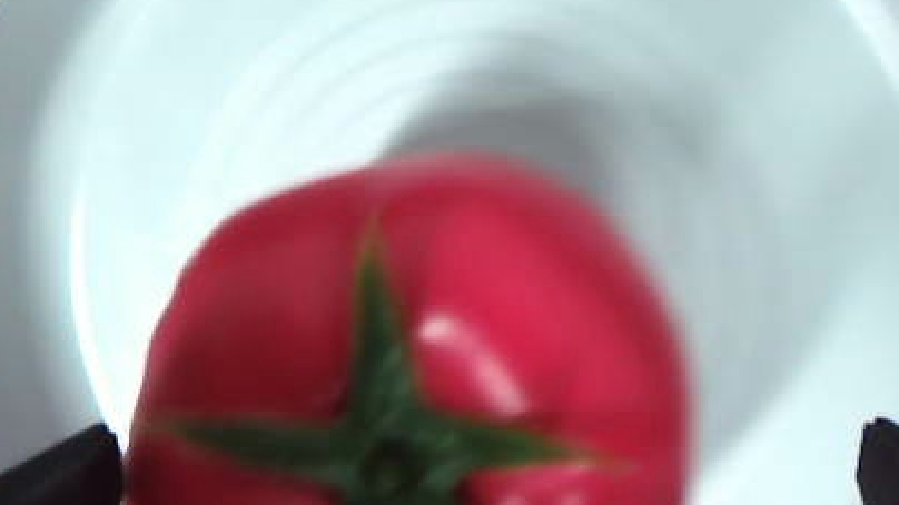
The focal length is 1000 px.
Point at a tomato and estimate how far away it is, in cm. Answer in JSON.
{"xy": [406, 461], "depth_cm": 9.8}
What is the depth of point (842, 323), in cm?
16.9
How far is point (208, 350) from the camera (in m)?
0.107
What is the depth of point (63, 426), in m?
0.187
